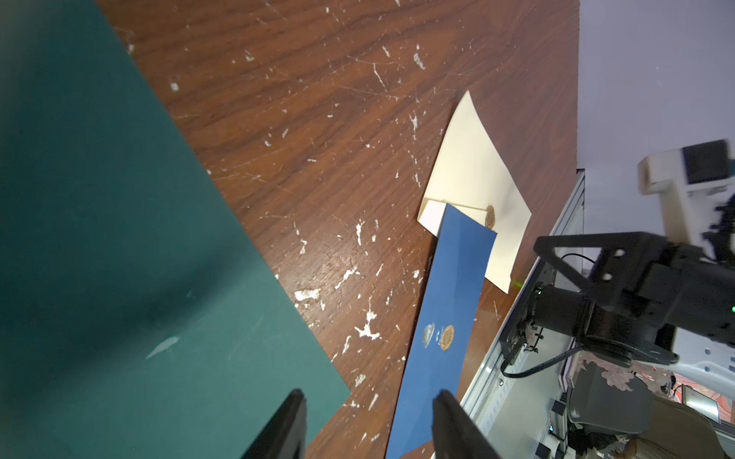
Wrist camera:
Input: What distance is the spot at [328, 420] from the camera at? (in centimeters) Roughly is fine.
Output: Estimated at 17cm.
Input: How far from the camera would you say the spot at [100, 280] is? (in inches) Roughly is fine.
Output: Maybe 3in.
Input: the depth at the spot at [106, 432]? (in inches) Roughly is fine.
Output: I'd estimate 4in.
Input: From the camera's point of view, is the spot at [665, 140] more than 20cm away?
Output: Yes.
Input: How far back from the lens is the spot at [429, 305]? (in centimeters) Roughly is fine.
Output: 23cm or so.
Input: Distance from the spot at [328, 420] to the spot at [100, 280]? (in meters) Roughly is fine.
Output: Estimated: 0.14m.
